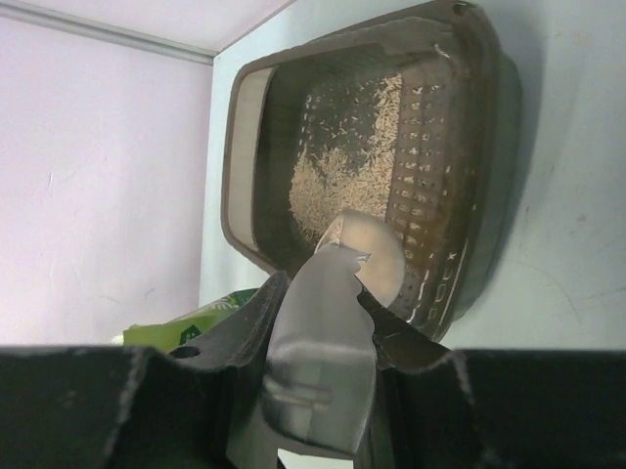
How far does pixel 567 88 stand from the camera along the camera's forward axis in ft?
0.804

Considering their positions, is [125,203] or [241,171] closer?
[241,171]

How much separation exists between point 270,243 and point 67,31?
699 millimetres

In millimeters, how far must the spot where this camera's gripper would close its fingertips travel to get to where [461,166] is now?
132

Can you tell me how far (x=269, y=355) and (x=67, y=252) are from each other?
0.979 meters

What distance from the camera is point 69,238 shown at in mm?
878

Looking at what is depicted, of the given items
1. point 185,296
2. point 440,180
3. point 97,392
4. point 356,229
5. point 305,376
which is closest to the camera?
point 97,392

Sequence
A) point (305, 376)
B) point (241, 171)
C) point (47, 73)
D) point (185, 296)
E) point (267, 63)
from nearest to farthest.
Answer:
point (305, 376), point (267, 63), point (241, 171), point (47, 73), point (185, 296)

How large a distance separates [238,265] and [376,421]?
28.48 inches

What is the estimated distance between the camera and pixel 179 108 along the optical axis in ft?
3.096

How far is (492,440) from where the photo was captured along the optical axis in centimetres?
3.1

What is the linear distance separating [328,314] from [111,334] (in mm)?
1042

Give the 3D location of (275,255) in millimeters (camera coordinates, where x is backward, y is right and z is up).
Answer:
(-487, -53, -24)

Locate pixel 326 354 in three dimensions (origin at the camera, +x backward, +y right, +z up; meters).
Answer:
(-0.083, 0.002, -0.025)

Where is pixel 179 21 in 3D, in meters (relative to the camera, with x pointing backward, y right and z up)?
(-0.743, -0.271, 0.424)

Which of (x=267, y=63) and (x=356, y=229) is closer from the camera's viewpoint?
(x=356, y=229)

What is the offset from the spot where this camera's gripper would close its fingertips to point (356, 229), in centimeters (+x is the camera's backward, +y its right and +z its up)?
(-3.7, 2.0, 2.1)

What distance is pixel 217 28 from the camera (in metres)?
0.755

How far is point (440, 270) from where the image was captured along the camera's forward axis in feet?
0.799

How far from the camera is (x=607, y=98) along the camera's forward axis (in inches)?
8.90

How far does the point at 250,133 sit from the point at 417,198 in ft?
0.985

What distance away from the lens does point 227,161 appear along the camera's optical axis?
0.482 meters

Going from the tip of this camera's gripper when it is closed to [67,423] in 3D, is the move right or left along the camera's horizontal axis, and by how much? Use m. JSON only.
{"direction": "left", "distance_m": 0.019}

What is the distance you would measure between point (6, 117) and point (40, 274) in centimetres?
34.1

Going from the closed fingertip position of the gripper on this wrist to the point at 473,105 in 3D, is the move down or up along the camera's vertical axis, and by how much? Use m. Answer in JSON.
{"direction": "up", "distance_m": 0.094}

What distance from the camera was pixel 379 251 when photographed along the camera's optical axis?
183 millimetres

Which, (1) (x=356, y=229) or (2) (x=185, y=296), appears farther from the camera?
(2) (x=185, y=296)
